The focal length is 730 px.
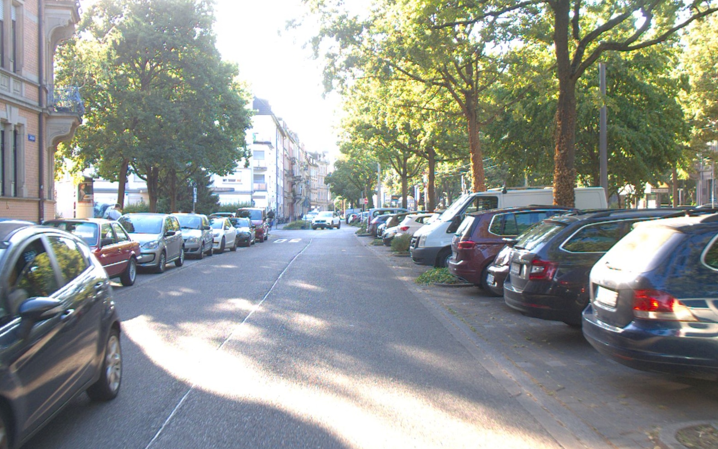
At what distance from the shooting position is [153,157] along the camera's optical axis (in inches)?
1391

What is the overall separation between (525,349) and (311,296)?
5.87 meters

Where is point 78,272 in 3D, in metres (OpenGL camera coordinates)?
(-2.26, -0.37, -5.87)

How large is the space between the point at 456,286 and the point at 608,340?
903 cm

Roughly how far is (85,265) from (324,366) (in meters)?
2.69

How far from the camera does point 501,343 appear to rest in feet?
28.7

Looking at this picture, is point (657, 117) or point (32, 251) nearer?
point (32, 251)

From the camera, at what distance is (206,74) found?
39783mm

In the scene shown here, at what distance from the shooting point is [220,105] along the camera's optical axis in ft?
148

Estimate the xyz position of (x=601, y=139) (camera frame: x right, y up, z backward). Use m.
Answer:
(9.47, 3.16, -28.79)

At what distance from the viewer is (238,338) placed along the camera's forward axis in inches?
349

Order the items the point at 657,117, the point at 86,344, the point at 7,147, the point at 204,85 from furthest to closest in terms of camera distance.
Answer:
the point at 204,85 > the point at 657,117 > the point at 7,147 > the point at 86,344

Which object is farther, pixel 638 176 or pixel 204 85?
pixel 204 85

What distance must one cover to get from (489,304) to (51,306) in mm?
8941

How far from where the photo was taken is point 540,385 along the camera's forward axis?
678 centimetres

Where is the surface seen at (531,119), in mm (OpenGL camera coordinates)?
(7370, 4294, -31585)

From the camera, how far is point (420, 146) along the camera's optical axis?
3602cm

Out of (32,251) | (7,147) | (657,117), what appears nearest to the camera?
(32,251)

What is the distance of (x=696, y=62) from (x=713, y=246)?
125ft

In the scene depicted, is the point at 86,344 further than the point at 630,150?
No

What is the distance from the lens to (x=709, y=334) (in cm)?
569

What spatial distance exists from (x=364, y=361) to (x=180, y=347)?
2.23 m

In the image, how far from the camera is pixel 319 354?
26.4 ft
